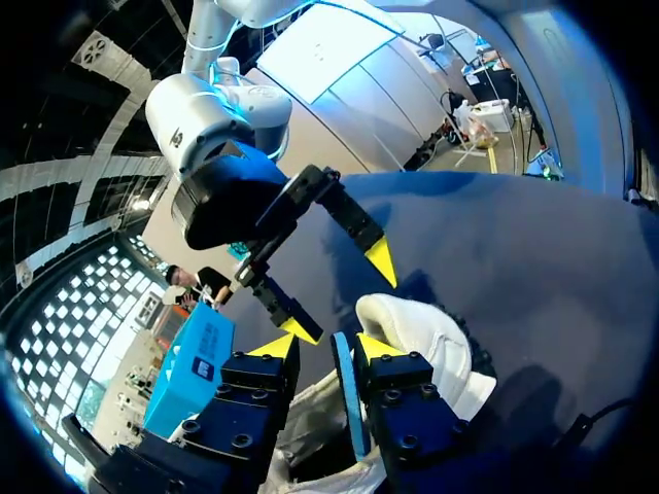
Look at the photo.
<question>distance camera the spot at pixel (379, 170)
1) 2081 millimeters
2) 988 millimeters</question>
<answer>1</answer>
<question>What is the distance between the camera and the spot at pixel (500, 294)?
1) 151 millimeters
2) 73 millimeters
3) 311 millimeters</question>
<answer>1</answer>
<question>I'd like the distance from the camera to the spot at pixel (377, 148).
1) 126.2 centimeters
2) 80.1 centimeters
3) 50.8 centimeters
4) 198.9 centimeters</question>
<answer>4</answer>
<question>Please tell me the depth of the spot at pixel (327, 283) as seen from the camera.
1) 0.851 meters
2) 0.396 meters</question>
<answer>2</answer>
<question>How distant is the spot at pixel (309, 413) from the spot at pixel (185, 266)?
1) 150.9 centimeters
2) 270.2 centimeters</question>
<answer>2</answer>
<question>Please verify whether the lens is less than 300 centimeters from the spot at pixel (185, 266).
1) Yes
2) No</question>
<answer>1</answer>
